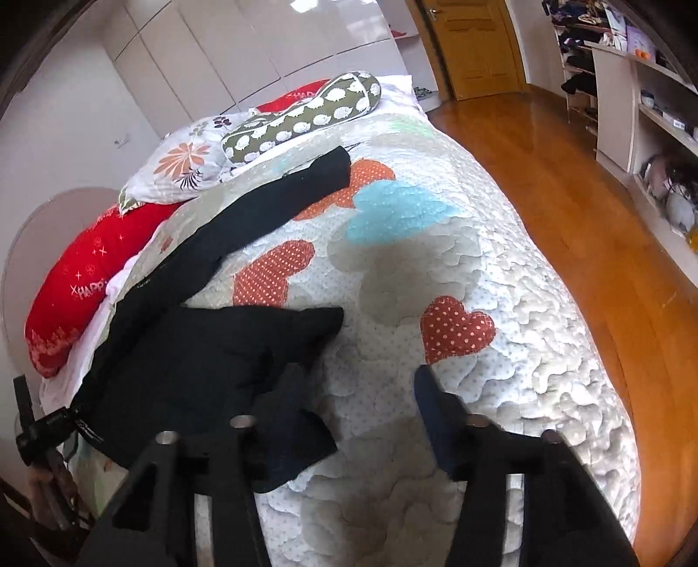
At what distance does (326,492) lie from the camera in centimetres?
11.1

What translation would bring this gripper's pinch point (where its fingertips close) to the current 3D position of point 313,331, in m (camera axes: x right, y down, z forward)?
(-0.029, -0.017, 0.041)

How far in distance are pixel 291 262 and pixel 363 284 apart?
0.078 metres

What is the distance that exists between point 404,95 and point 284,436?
0.969 metres

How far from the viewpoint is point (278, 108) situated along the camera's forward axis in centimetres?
78.4

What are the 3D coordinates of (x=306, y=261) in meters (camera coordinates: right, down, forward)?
(-0.042, -0.032, 0.221)

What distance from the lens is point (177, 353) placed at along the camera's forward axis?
210mm

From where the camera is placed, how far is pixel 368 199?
9.28 inches

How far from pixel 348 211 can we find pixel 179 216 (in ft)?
1.874

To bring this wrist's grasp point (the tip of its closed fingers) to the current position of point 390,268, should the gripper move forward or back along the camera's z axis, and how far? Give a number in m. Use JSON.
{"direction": "forward", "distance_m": 0.056}

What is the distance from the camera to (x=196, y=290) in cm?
27.6

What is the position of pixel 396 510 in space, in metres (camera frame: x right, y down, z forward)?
(0.019, 0.099, 0.096)

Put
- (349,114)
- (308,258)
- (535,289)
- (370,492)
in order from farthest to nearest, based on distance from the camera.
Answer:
(349,114) → (308,258) → (535,289) → (370,492)

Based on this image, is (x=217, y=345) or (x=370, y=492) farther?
(x=217, y=345)

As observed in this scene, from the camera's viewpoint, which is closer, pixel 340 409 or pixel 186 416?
pixel 340 409

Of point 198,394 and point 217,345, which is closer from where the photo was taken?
point 198,394

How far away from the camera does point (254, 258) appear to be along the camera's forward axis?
0.257 meters

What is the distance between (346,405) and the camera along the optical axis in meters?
0.139

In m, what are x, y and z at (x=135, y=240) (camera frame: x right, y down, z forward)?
(-0.710, -0.194, 0.628)

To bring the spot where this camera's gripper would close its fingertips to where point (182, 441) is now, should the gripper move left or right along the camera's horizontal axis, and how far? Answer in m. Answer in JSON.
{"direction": "left", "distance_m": 0.053}

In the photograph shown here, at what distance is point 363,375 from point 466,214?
15.6cm

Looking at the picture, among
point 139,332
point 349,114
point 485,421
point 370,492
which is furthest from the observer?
point 349,114

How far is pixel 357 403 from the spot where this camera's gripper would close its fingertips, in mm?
21

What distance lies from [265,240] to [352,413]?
0.204 m

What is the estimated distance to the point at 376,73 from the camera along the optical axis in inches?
56.12

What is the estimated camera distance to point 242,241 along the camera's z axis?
0.902ft

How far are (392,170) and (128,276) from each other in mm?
711
